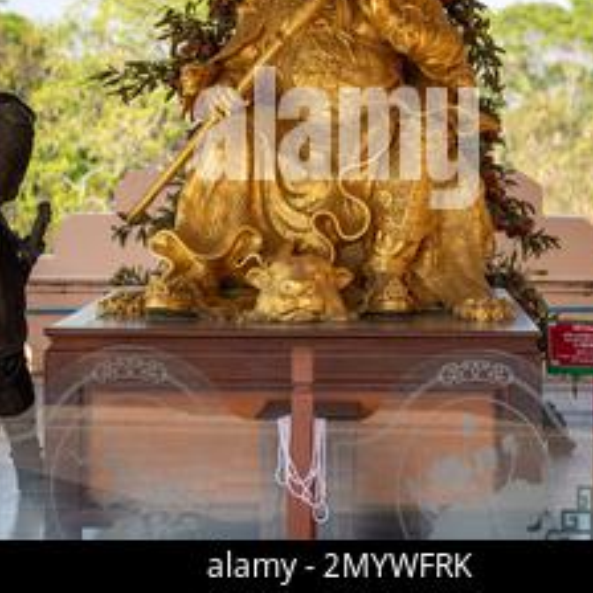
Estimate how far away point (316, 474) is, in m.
5.195
